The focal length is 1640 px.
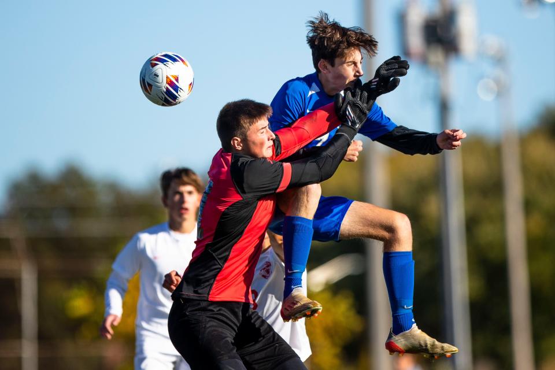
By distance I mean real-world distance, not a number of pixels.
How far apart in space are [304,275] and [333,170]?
75.5 inches

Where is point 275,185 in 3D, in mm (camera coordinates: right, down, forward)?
(-12, 2, 9852)

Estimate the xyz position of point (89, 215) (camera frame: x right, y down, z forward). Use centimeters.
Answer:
(-881, 142, 7675)

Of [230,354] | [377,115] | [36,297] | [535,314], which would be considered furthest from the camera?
[535,314]

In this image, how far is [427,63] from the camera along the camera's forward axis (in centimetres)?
3862

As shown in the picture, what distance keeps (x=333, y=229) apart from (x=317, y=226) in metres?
0.12

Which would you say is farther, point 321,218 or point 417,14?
point 417,14

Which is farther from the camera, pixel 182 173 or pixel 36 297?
pixel 36 297

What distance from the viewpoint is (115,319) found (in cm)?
1387

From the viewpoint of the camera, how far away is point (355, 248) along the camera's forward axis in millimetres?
71937

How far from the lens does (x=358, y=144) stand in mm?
11172

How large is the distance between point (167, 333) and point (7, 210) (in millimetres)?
30927

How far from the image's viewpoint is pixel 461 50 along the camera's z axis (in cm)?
3853

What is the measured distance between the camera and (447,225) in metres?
36.9

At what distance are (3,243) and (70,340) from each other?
4.71 m

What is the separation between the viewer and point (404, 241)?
1098cm

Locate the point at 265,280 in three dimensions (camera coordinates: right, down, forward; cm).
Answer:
(-10, 75, 1284)

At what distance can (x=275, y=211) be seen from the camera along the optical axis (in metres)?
10.7

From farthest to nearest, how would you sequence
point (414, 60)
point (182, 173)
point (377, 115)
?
point (414, 60)
point (182, 173)
point (377, 115)

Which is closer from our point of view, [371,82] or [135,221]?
[371,82]

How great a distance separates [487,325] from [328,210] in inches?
2157

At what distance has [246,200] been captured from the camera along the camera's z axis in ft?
32.2

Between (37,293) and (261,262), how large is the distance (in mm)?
29855
